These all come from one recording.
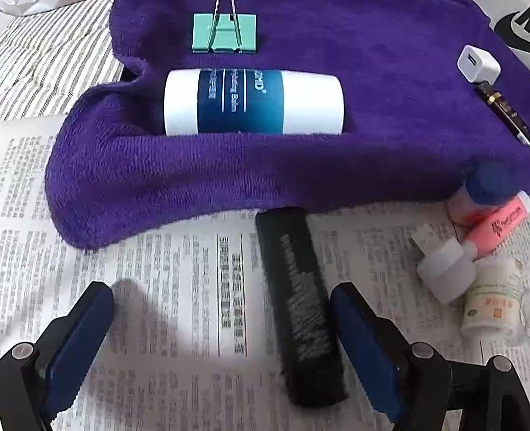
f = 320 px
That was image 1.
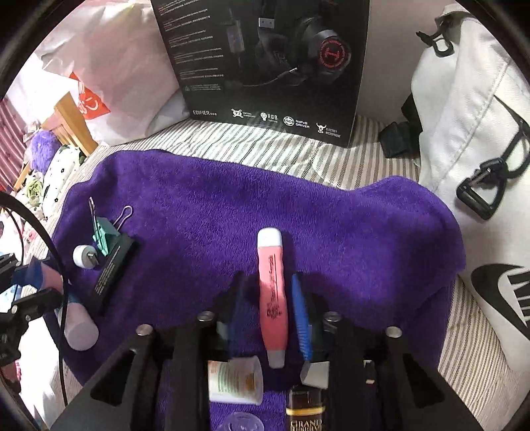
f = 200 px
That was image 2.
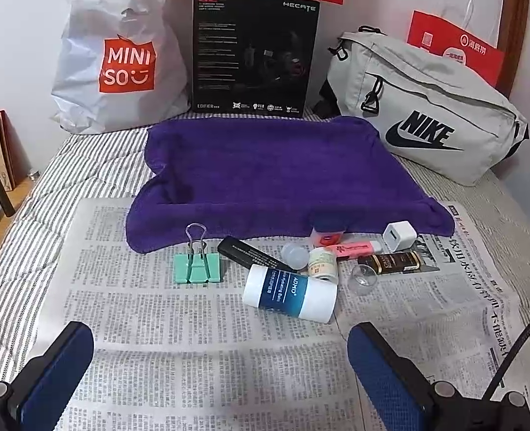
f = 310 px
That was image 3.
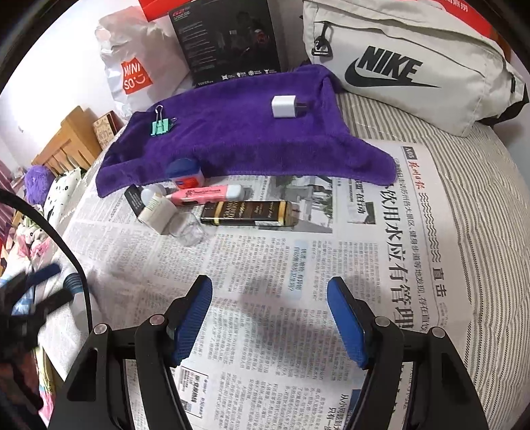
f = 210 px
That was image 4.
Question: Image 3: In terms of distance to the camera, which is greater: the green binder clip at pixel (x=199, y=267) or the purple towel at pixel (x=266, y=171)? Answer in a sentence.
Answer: Between the purple towel at pixel (x=266, y=171) and the green binder clip at pixel (x=199, y=267), the one that lies farther from the camera is the purple towel.

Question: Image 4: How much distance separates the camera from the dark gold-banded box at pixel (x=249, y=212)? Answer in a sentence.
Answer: The dark gold-banded box at pixel (x=249, y=212) lies at roughly 17.1 centimeters from the camera.

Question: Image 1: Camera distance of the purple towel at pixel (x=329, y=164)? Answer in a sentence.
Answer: The z-distance from the camera to the purple towel at pixel (x=329, y=164) is 11.7 centimeters.

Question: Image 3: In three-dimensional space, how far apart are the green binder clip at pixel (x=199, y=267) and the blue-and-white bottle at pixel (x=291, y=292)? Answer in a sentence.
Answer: The estimated distance from the blue-and-white bottle at pixel (x=291, y=292) to the green binder clip at pixel (x=199, y=267) is 8.8 centimeters.

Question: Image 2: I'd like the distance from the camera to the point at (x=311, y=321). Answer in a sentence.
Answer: As far as I can tell, the point at (x=311, y=321) is 7.6 centimeters from the camera.

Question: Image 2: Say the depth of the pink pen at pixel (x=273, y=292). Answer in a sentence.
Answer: The pink pen at pixel (x=273, y=292) is at a depth of 11.5 centimeters.

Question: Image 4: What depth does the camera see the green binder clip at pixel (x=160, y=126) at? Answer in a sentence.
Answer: From the lens, the green binder clip at pixel (x=160, y=126) is about 30.7 centimeters away.

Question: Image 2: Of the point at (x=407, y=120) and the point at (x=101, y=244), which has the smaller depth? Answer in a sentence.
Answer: Depth-wise, of the point at (x=407, y=120) and the point at (x=101, y=244), the nearer is the point at (x=101, y=244).

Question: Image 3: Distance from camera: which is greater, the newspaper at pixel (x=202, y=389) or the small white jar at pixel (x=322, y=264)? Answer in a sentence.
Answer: Looking at the newspaper at pixel (x=202, y=389) and the small white jar at pixel (x=322, y=264), the one further back is the small white jar.

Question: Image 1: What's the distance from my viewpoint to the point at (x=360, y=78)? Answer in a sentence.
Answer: Relative to the camera, the point at (x=360, y=78) sits at a depth of 18.4 centimeters.

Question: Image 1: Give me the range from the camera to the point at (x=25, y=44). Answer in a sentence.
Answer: Seen from the camera, the point at (x=25, y=44) lies at a depth of 19.4 centimeters.

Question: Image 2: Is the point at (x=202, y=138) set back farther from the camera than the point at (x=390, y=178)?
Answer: Yes

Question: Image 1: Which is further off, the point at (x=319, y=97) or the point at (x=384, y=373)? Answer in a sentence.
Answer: Between the point at (x=319, y=97) and the point at (x=384, y=373), the object deeper in the scene is the point at (x=319, y=97).

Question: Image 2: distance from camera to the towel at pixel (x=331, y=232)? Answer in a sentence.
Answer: The camera depth at the towel at pixel (x=331, y=232) is 12.9 centimeters.

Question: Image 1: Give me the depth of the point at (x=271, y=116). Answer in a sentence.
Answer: The estimated depth of the point at (x=271, y=116) from the camera is 12.1 centimeters.

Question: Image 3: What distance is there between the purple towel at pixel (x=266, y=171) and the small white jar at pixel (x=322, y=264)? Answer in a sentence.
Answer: The direct distance between the purple towel at pixel (x=266, y=171) and the small white jar at pixel (x=322, y=264) works out to 17.7 centimeters.

